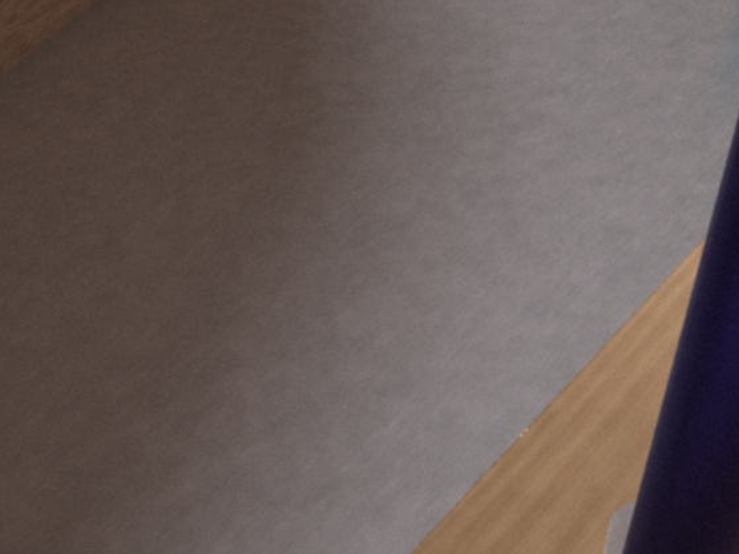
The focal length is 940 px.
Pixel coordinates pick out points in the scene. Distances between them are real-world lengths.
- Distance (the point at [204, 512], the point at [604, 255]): 0.85 metres
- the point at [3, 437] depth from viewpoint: 1.71 metres
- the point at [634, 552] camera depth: 0.35 metres
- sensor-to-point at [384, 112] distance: 2.32 metres
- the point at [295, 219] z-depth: 2.04 metres
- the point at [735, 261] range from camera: 0.24 metres
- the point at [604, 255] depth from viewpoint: 1.74 metres
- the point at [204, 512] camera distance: 1.47 metres
